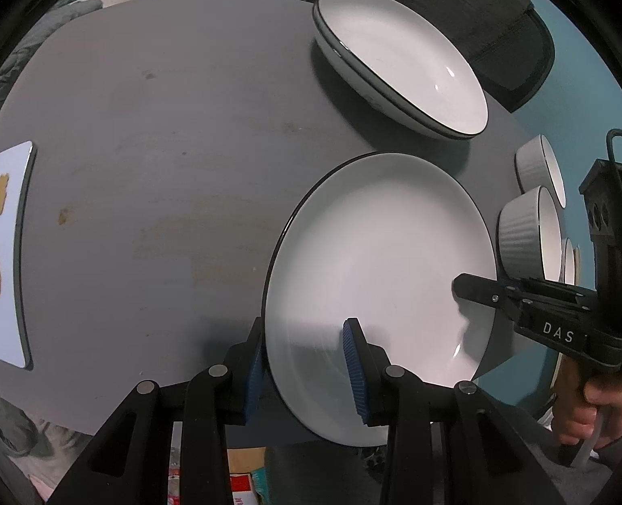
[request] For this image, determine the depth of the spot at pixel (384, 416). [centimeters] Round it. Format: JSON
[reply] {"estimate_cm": 6}
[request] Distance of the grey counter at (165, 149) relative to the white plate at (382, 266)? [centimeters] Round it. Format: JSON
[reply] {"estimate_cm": 13}
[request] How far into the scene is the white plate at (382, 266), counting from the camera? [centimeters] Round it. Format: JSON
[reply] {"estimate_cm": 13}
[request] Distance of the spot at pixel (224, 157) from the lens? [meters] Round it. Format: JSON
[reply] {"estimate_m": 0.11}
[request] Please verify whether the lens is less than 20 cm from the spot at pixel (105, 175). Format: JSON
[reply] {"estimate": true}
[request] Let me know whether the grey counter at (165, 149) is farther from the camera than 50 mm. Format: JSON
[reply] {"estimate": true}
